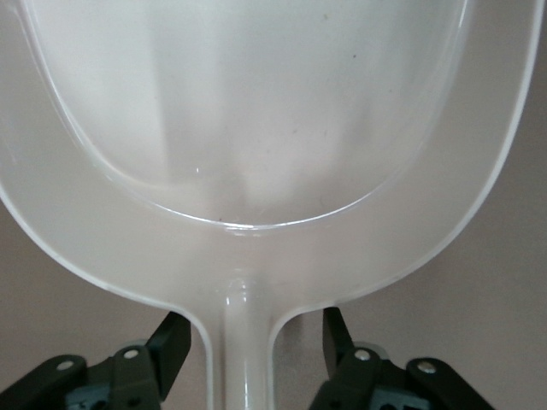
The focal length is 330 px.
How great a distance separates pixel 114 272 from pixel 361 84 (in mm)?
145

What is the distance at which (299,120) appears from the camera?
17.1 centimetres

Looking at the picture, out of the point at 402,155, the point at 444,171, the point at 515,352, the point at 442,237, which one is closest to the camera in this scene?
the point at 442,237

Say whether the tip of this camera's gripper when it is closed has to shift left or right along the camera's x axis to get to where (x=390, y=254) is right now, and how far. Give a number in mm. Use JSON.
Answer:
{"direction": "right", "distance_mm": 59}

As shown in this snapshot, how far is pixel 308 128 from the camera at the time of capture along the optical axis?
6.78 inches

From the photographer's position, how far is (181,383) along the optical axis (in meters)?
0.23

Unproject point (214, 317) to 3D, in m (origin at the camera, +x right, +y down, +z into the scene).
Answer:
(-0.026, 0.047, 0.143)

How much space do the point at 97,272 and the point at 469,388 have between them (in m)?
0.14

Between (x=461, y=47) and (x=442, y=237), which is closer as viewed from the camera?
(x=442, y=237)

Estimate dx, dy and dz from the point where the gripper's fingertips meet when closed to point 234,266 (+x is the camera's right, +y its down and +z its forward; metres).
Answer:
(-0.010, -0.034, 0.000)

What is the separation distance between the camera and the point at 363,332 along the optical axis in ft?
0.70

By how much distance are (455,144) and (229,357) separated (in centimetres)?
13.8

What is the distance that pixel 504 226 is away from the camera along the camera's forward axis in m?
0.19

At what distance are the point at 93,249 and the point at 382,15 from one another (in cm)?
17.0

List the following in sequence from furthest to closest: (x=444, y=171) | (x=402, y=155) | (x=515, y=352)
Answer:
(x=515, y=352)
(x=402, y=155)
(x=444, y=171)

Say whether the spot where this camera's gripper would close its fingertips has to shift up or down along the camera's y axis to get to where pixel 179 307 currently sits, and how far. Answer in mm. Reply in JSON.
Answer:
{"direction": "up", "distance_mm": 22}

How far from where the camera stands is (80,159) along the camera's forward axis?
0.549ft

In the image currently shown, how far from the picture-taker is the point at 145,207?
0.18 m

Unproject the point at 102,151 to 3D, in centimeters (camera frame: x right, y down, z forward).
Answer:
(-9.2, -3.0, 17.3)

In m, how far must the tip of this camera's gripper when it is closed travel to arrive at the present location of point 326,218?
0.07

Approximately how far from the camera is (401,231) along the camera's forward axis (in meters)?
0.15

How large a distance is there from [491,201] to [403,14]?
111 mm

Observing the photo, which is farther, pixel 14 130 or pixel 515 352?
pixel 515 352

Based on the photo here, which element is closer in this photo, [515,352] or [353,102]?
[353,102]

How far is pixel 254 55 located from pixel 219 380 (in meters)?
0.15

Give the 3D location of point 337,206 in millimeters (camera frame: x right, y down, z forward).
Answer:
(33, -1, 180)

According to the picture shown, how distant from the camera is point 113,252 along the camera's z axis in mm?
146
